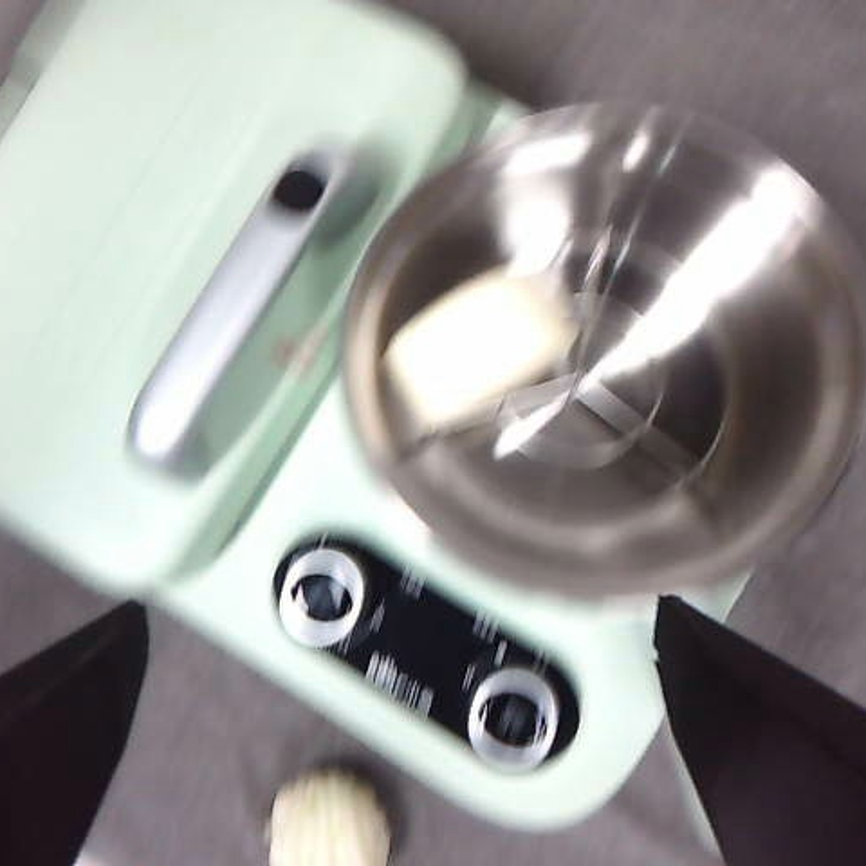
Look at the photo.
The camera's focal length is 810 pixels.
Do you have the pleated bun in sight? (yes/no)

Yes

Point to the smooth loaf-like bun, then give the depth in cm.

(477, 345), 25.5cm

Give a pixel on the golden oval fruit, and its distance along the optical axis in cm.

Not in this picture

